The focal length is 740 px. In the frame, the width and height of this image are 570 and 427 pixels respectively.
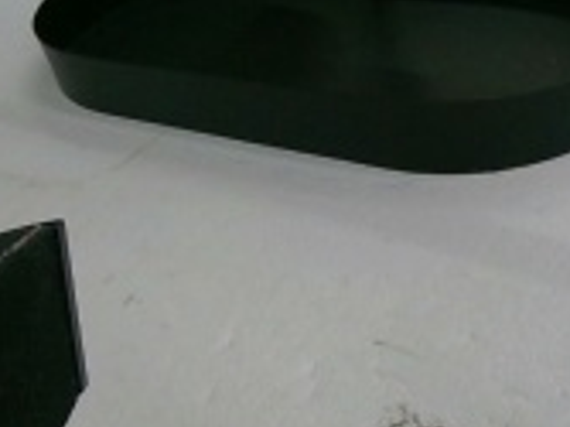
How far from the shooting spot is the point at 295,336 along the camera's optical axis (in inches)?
8.47

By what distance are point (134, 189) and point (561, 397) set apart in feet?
0.581

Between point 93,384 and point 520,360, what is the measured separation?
120 millimetres

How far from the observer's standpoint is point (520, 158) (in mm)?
251

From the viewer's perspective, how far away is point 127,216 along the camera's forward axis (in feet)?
0.913

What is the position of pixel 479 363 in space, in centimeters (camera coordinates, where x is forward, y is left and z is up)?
(19.3, -5.2, -4.0)

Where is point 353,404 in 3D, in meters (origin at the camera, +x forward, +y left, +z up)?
(0.192, -0.018, -0.050)

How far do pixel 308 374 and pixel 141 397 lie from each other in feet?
0.155

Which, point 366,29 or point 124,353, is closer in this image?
point 124,353

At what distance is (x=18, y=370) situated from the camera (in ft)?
0.271

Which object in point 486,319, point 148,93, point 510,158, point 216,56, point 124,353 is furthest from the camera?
point 216,56

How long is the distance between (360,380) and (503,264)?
2.29 inches

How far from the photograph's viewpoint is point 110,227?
0.904 ft

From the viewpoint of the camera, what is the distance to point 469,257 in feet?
0.737

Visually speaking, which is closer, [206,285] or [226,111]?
[206,285]

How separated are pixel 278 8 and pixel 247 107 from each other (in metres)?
0.129

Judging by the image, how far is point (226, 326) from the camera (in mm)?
224

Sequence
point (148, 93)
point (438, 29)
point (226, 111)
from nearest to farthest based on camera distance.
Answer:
point (226, 111), point (148, 93), point (438, 29)

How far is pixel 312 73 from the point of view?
33.4 cm

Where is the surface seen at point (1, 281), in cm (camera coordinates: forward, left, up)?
(8.1, 2.9, -0.7)

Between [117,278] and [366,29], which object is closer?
[117,278]

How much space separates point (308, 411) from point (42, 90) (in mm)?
247

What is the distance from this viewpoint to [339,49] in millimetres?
347
